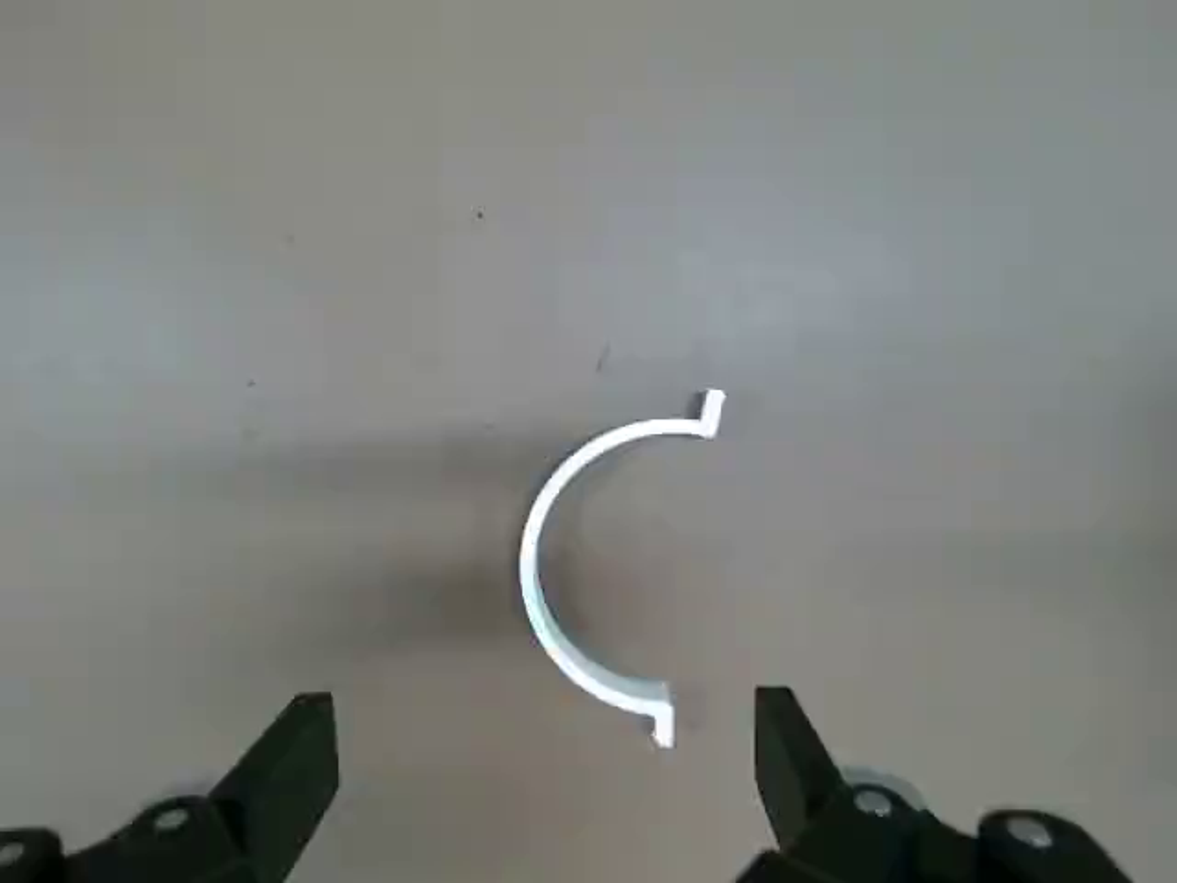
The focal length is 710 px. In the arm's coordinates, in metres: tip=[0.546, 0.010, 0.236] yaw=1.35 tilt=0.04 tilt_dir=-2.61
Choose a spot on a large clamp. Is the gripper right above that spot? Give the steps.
Large clamp: pixel (530, 561)
Spot straight below the gripper: (587, 507)
Offset right in the picture: about -0.031 m
Offset up in the picture: about -0.027 m
Picture right, in the arm's axes = (cos(yaw), sin(yaw)) = (cos(1.35), sin(1.35)) = (0.219, 0.976)
Picture up, in the arm's axes = (-sin(yaw), cos(yaw)) = (-0.976, 0.219)
Move = offset right * picture right + offset up * picture up = -0.031 * (0.219, 0.976) + (-0.027) * (-0.976, 0.219) = (0.020, -0.036) m
Goal = tip + move = (0.546, 0.010) + (0.020, -0.036) = (0.566, -0.026) m
Distance to move = sqrt(0.020^2 + (-0.036)^2) = 0.041 m
Lined up (within 0.02 m)? 0.041 >= 0.02, so no
